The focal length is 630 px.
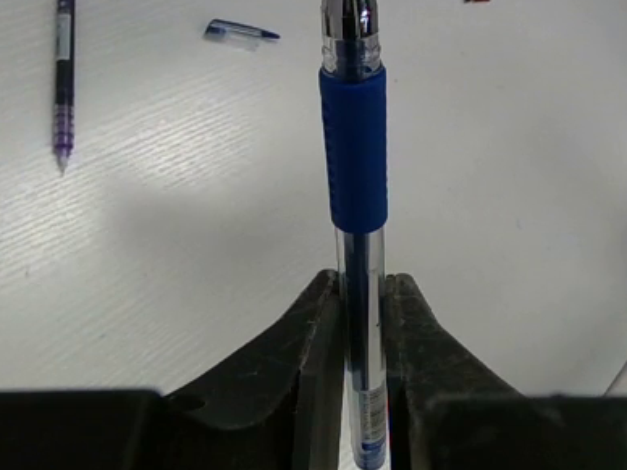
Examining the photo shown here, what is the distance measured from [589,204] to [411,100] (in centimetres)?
18.7

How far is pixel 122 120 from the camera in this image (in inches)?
14.66

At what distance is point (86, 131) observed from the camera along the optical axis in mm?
362

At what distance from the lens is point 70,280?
33.5 cm

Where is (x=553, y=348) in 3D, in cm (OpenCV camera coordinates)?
(17.8, 8.4, 45.5)

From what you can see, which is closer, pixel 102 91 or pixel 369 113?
pixel 369 113

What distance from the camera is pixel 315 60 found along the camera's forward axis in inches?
17.49

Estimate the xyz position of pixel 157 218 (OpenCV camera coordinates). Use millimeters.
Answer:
(-85, -9, 363)

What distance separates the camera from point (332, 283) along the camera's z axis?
13.4 centimetres

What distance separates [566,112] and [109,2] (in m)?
0.384

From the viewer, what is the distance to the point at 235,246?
1.238ft

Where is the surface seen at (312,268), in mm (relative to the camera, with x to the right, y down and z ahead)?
(0, 21, 393)

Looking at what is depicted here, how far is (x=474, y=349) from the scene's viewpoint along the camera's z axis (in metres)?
0.425

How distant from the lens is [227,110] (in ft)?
1.319

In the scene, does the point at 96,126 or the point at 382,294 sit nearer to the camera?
the point at 382,294

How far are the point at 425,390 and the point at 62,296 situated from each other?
0.288 m

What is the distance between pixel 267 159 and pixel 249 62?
6.9 cm

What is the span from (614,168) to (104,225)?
439 mm

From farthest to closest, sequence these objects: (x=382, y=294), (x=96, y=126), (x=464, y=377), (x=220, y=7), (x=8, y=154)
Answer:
(x=220, y=7) > (x=96, y=126) > (x=8, y=154) > (x=382, y=294) > (x=464, y=377)

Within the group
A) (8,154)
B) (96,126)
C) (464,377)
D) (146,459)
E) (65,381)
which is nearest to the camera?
(146,459)

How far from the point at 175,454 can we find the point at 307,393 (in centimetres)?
4.0

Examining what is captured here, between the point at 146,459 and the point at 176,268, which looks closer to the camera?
the point at 146,459

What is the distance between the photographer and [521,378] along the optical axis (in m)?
0.434
